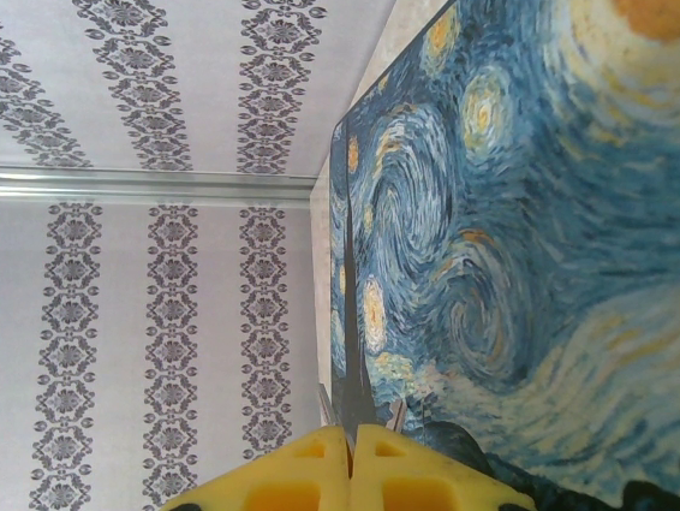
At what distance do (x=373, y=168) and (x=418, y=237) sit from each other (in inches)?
1.55

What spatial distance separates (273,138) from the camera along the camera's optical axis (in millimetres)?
630

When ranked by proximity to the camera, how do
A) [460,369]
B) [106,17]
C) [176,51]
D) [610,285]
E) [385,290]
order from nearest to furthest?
1. [610,285]
2. [460,369]
3. [385,290]
4. [106,17]
5. [176,51]

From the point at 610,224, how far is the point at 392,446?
4.9 centimetres

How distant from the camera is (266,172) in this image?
0.73 m

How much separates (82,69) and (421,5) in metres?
0.35

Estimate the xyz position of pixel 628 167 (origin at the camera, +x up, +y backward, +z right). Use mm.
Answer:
(12, -61, 38)

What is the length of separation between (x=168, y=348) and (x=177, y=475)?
0.575ft

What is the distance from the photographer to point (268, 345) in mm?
709

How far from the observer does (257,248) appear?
741 millimetres

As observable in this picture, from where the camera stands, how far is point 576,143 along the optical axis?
69 mm

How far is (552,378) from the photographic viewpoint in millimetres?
72

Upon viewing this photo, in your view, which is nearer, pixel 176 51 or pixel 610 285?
pixel 610 285

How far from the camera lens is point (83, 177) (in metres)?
0.69

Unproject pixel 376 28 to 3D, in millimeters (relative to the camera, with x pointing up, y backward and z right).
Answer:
(204, -430, 33)

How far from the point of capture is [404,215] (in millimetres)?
126

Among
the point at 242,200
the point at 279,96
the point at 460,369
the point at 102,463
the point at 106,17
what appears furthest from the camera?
the point at 242,200

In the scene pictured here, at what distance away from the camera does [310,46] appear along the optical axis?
454 mm

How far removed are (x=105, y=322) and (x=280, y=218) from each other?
0.30 metres

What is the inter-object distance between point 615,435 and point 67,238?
2.479 feet

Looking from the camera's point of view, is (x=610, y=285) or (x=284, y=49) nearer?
(x=610, y=285)

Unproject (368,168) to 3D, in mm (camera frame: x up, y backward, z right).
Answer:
(28, -152, 9)
